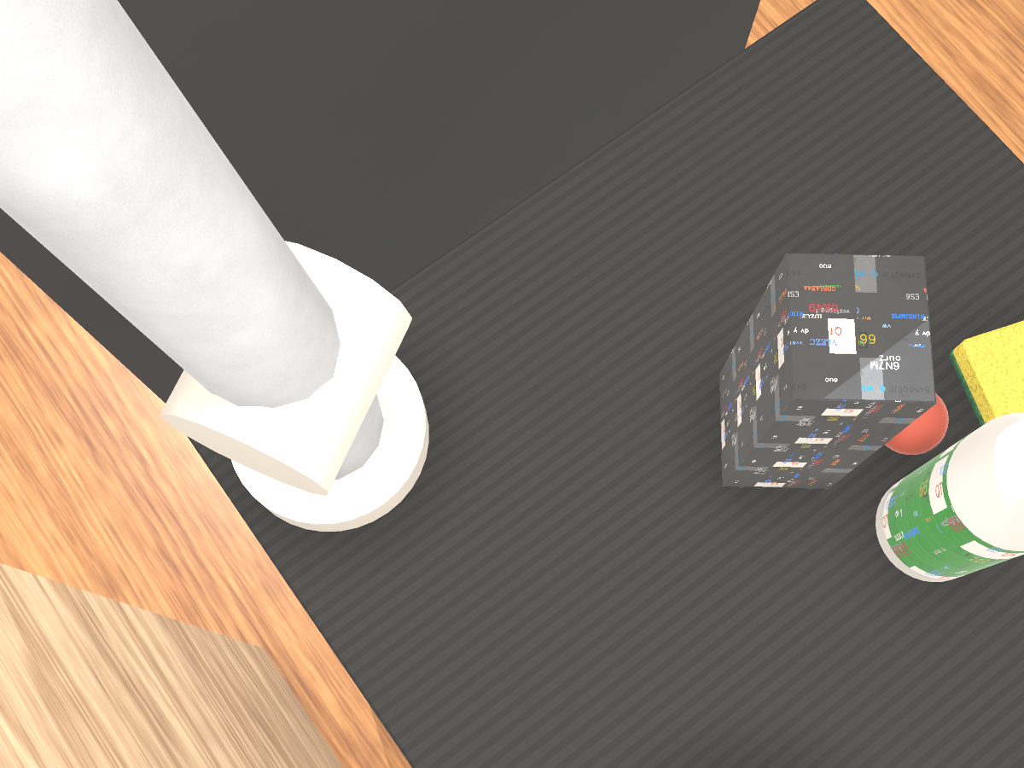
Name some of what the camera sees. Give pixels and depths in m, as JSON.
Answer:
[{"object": "box", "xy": [826, 369], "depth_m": 0.533}]

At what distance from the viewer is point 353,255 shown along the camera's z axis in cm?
85.6

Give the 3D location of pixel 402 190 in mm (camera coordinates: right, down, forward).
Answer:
(-77, -136, 819)

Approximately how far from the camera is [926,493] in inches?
24.38

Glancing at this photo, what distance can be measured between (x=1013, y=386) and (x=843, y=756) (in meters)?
0.243

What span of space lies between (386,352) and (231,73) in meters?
0.161

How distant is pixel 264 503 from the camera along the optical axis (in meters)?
0.683

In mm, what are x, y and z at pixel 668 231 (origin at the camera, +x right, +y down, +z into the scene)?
(103, -100, 765)

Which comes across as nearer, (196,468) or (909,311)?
(909,311)

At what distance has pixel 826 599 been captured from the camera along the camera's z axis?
2.283 feet

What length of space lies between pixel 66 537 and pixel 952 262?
1.214 meters

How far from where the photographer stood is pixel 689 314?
0.748 meters

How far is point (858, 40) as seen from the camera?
0.804 m

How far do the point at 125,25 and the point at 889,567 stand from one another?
54.0 cm

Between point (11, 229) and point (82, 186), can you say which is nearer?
point (82, 186)

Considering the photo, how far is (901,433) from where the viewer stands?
68.8cm

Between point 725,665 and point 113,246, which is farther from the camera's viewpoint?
point 725,665

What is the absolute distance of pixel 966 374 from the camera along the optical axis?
2.369 feet
